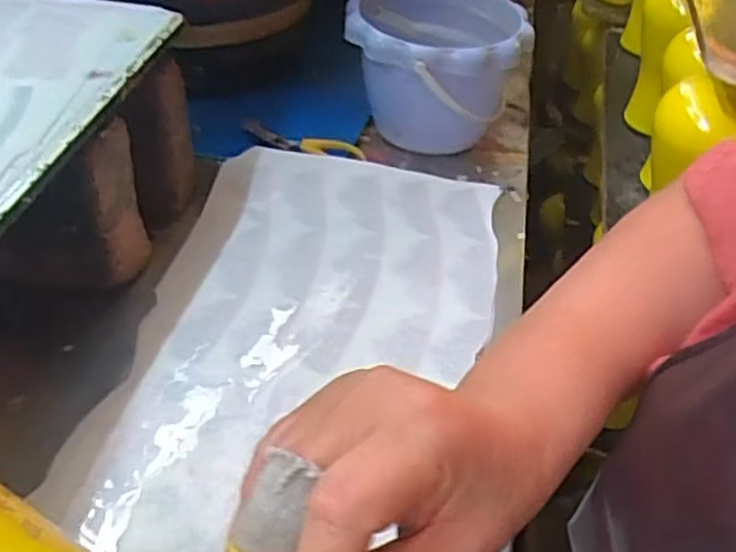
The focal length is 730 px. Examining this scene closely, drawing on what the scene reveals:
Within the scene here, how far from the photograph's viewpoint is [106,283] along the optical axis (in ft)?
1.672

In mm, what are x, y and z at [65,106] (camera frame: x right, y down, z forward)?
(-173, -98, 440)

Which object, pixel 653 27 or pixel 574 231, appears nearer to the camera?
pixel 653 27

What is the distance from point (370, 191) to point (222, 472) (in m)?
0.269

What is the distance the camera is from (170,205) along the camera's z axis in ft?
1.871

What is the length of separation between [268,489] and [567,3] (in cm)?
188.6

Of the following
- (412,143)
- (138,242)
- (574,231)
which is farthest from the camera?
(574,231)

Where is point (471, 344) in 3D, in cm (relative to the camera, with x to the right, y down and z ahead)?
(7.1, 4.7, 49.3)

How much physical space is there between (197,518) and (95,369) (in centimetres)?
12.5

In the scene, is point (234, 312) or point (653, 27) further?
point (653, 27)

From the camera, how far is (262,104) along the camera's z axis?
0.725 metres

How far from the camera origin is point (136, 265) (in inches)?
19.97

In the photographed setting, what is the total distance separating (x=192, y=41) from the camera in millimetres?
642

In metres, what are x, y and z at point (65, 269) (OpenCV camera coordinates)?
(-0.199, -0.004, 0.505)

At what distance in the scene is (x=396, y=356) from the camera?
0.480 metres

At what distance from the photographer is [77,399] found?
44.9 centimetres

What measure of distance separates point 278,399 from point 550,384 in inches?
8.22

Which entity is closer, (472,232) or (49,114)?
(49,114)

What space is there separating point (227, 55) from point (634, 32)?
61.8cm

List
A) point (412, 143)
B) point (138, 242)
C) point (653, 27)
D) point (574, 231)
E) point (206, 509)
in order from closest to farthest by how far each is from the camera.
point (206, 509)
point (138, 242)
point (412, 143)
point (653, 27)
point (574, 231)

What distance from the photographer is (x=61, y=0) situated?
0.534 m

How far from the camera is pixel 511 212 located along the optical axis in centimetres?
60.3

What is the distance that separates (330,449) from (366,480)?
0.067ft
